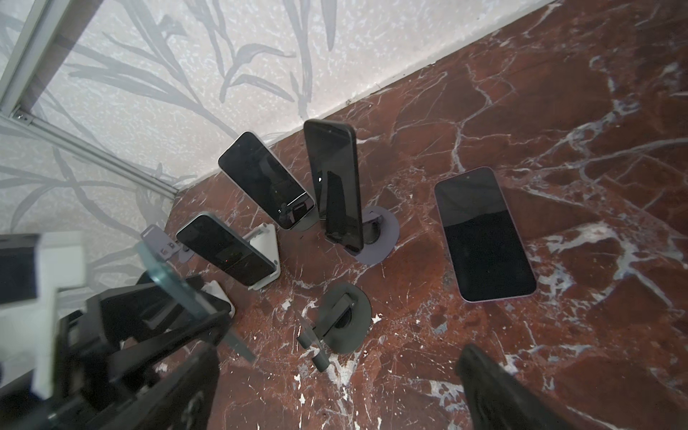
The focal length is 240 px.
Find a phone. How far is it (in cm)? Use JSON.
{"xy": [493, 271], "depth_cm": 25.7}
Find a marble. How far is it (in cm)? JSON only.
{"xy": [555, 103], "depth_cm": 29.6}
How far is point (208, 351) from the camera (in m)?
0.09
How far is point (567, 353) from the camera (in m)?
0.21
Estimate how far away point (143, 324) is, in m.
0.21
